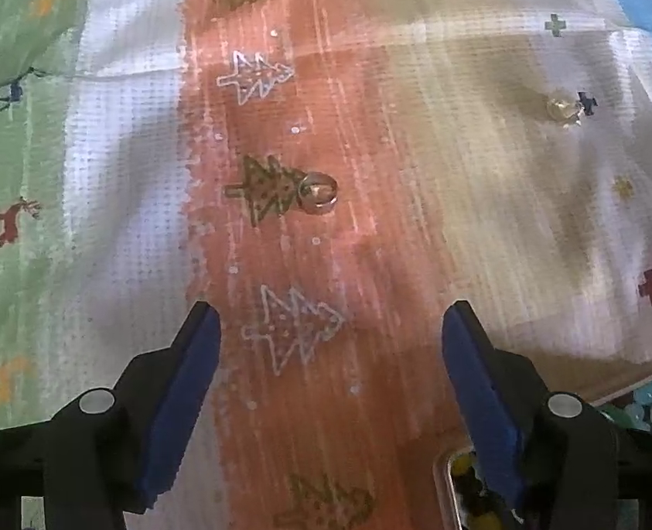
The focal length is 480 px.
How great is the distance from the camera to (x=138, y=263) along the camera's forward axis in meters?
0.20

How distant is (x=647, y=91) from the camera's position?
24.6 cm

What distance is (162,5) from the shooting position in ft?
0.81

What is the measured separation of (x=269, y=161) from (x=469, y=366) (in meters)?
0.16

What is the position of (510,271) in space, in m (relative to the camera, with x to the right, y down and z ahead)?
(0.088, 0.005, 0.217)

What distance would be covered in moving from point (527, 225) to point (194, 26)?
0.709 feet

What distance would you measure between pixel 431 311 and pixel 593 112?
158 millimetres

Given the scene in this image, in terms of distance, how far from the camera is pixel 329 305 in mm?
207

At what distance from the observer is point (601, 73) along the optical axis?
24.6cm

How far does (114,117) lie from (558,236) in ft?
0.78

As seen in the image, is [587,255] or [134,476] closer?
[134,476]

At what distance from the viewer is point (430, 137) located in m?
0.23

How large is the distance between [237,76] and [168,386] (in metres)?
0.20

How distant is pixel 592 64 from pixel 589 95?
0.03 meters

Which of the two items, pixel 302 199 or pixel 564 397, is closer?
pixel 564 397

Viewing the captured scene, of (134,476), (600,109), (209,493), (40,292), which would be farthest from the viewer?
(600,109)

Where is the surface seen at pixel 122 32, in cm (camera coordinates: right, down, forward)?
(-12.3, -13.5, 24.0)

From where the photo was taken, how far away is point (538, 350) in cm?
20.6

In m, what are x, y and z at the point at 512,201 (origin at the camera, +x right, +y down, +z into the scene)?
(0.094, -0.030, 0.226)

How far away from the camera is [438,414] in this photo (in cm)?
19.8

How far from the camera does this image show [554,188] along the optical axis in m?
0.23

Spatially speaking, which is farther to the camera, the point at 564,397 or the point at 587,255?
the point at 587,255

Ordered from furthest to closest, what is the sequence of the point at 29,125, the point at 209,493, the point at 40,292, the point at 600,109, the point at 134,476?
the point at 600,109 → the point at 29,125 → the point at 40,292 → the point at 209,493 → the point at 134,476
